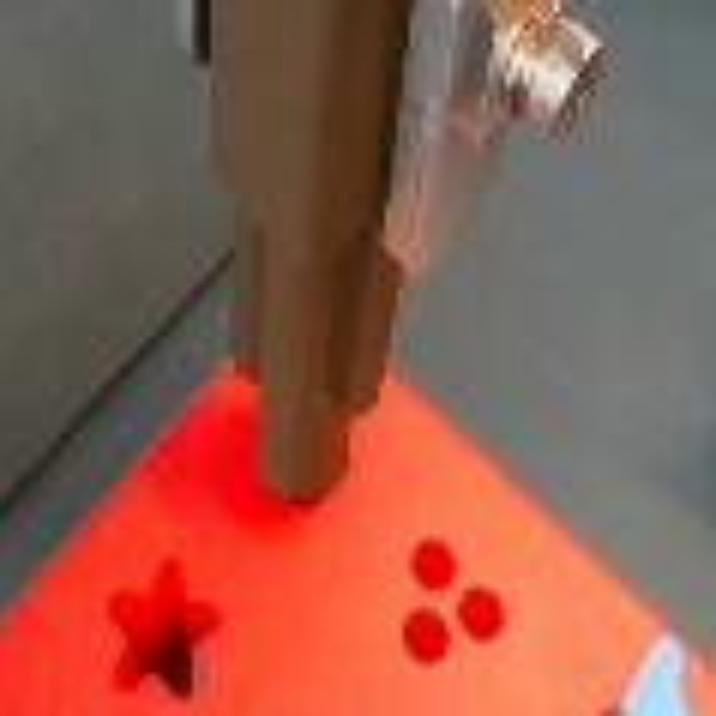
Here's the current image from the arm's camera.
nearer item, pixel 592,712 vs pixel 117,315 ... Pixel 592,712.
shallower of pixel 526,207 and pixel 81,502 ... Pixel 81,502.
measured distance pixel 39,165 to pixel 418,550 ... 195 millimeters.
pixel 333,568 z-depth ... 330 millimeters.
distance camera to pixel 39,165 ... 382 millimeters.
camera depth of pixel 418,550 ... 340 millimeters.
